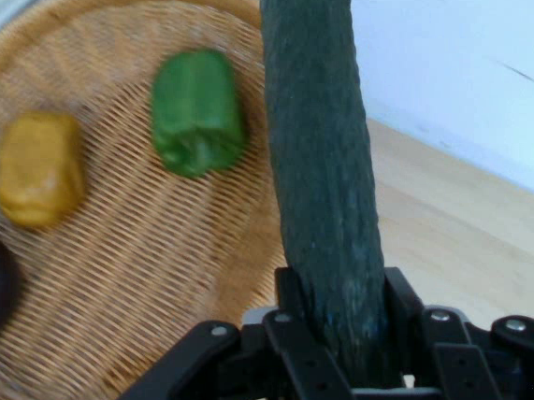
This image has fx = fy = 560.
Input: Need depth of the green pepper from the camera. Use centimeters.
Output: 37.4
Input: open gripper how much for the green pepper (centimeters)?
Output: 6.1
